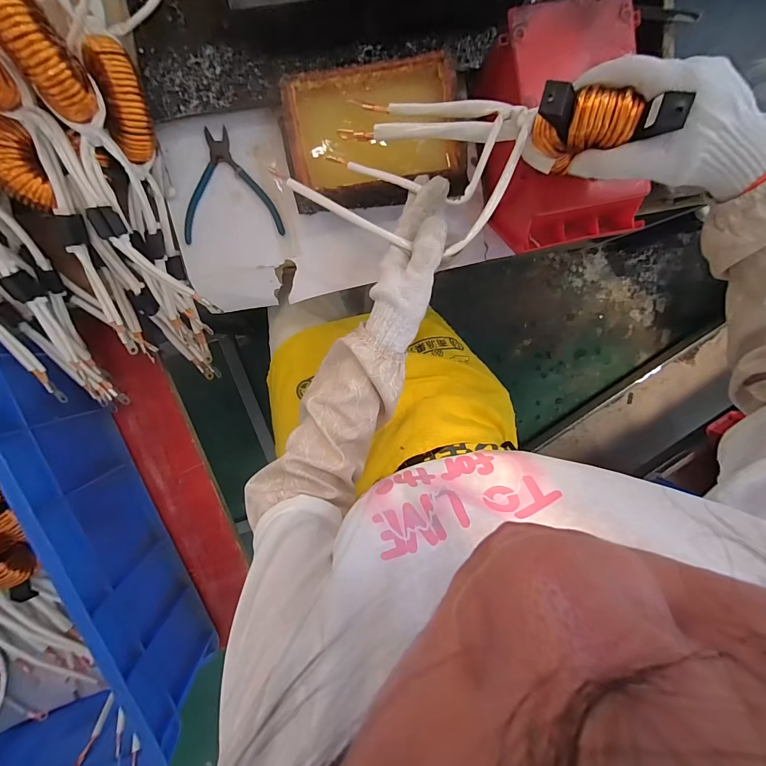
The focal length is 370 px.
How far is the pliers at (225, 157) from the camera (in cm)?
47.4
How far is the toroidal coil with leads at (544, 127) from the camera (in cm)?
34.3
